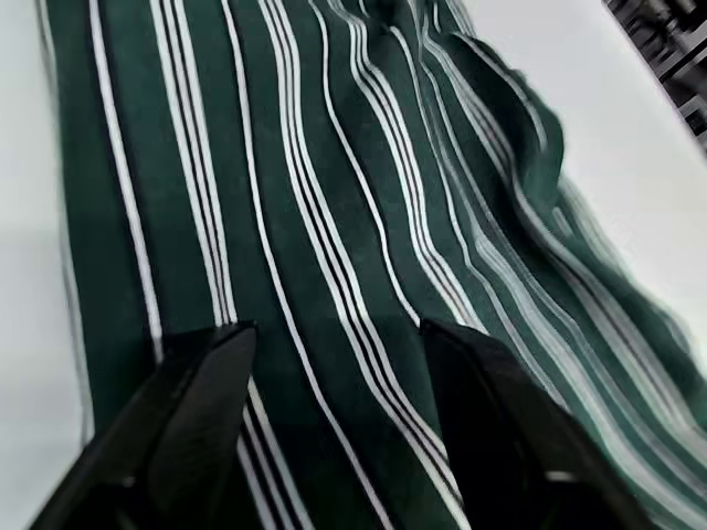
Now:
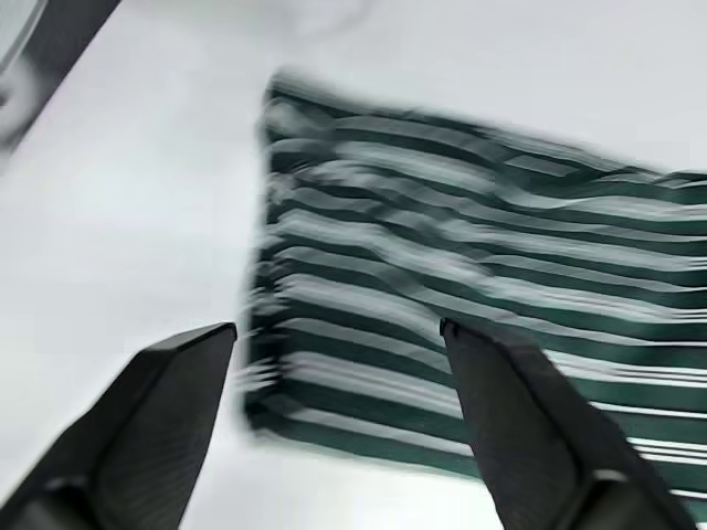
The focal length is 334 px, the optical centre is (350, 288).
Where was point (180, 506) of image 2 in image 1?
on the gripper
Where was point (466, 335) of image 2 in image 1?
on the gripper
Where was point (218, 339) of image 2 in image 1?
on the gripper
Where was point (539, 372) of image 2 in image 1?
on the gripper
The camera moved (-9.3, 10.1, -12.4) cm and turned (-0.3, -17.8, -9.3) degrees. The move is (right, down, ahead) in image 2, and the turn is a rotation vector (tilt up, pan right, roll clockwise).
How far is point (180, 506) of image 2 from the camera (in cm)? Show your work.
Match in image 1: it moves with the camera, so can't triangulate
Depth ≈ 7.1 cm
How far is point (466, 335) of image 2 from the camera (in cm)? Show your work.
Match in image 1: it moves with the camera, so can't triangulate
Depth ≈ 8.7 cm
